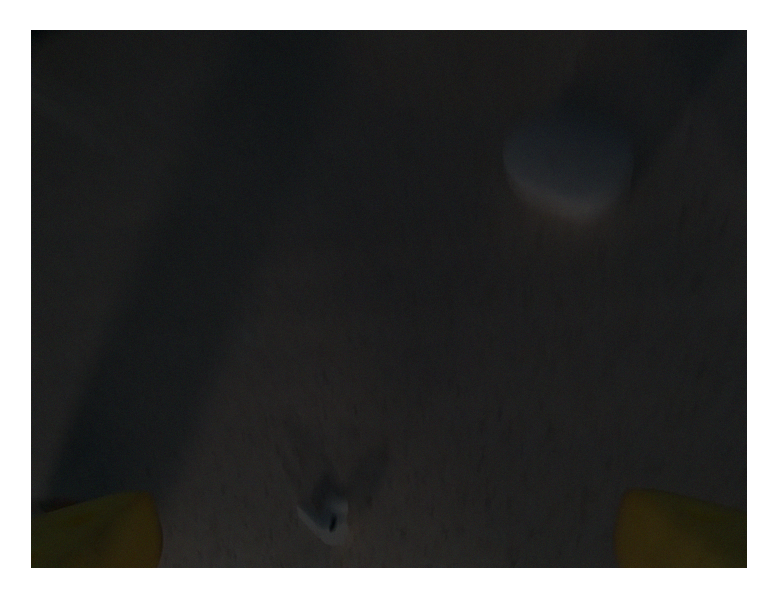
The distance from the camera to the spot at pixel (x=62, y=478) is 15.5 inches.
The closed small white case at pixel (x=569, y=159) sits 9.3 inches from the camera.
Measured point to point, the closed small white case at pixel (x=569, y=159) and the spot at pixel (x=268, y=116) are 9.5 inches apart.
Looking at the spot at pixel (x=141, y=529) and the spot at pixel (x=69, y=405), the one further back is the spot at pixel (x=69, y=405).
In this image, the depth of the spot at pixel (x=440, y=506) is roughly 9.6 inches.
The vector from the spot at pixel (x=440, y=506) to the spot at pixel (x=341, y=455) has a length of 2.4 inches.
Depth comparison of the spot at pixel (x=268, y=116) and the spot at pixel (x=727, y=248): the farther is the spot at pixel (x=268, y=116).
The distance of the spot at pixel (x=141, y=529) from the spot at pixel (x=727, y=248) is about 9.1 inches.
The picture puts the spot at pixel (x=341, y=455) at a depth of 10.9 inches.
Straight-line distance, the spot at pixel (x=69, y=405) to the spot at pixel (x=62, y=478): 2.3 inches.
